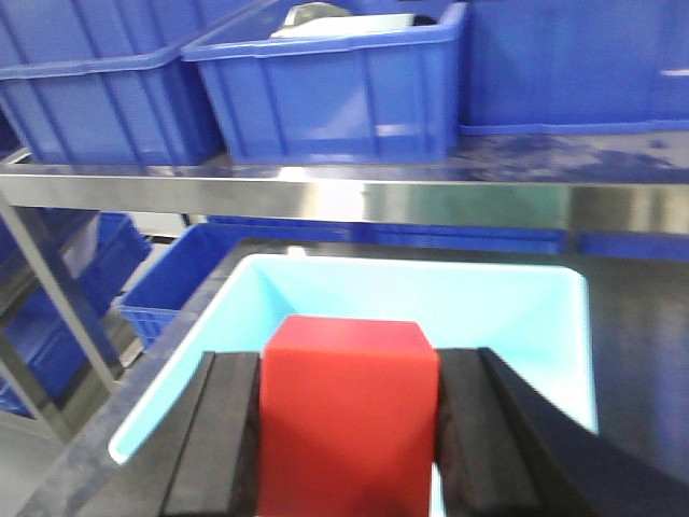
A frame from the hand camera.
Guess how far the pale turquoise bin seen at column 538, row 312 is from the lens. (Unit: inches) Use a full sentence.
Relative to the camera, the pale turquoise bin seen at column 538, row 312 sits at a depth of 18.6 inches.
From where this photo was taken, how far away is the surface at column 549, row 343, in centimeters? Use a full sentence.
The surface at column 549, row 343 sits 48.4 centimeters from the camera.
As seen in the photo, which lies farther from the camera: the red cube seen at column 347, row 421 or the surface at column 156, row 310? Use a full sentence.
Checking the red cube seen at column 347, row 421 against the surface at column 156, row 310, the farther from the camera turns out to be the surface at column 156, row 310.
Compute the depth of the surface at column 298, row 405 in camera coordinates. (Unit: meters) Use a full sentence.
From where the picture was taken, the surface at column 298, row 405 is about 0.102 meters away.
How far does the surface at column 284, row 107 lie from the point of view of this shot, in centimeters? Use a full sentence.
The surface at column 284, row 107 has a depth from the camera of 69.9 centimeters.
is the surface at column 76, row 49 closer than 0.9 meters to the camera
yes
